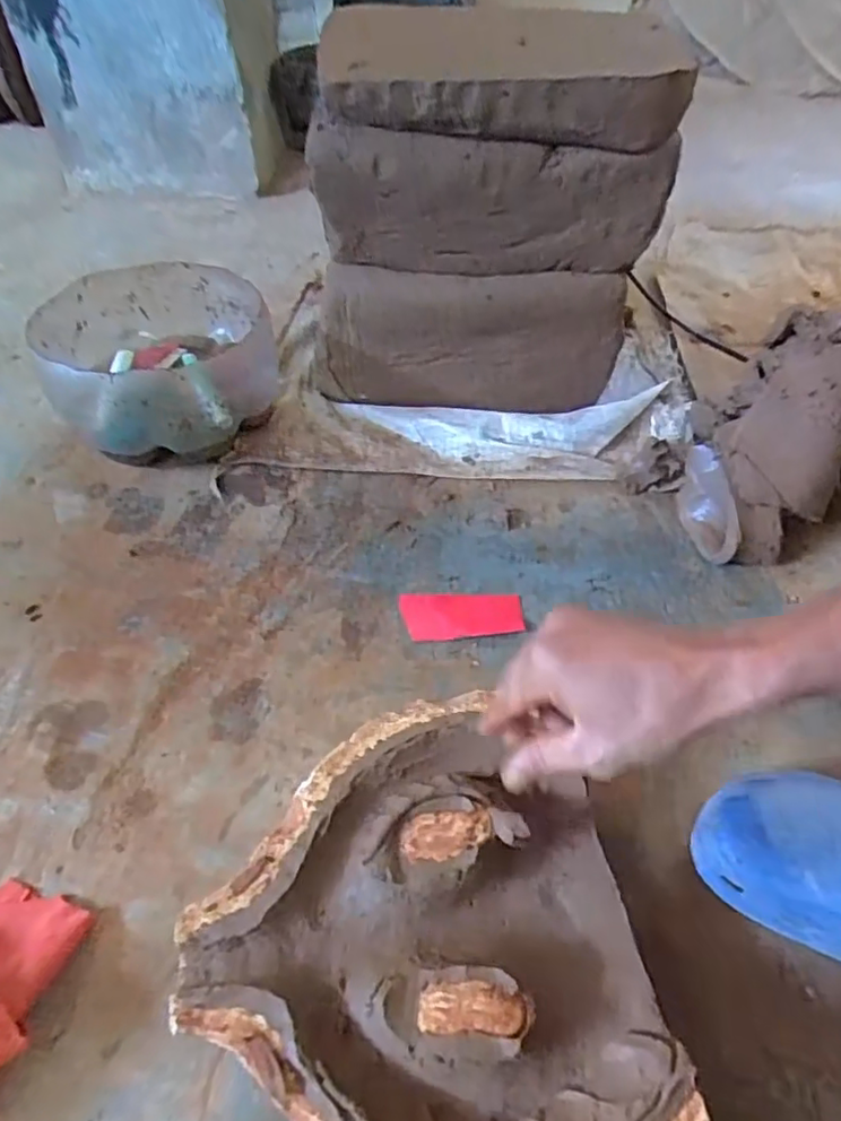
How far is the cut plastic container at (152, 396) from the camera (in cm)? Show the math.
Edges: (31, 357), (278, 357)
Real size ≈ 28.0 cm
Size in the image = 278 − 31 = 247 px
Focal length ≈ 660 px
Depth = focal length × real size ÷ size in the image = 660 × 28.0 ÷ 247 = 74.8 cm
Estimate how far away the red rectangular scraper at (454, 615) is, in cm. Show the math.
Edges: (402, 617), (523, 617)
Real size ≈ 11.1 cm
Size in the image = 523 − 402 = 121 px
Depth = focal length × real size ÷ size in the image = 660 × 11.1 ÷ 121 = 60.5 cm
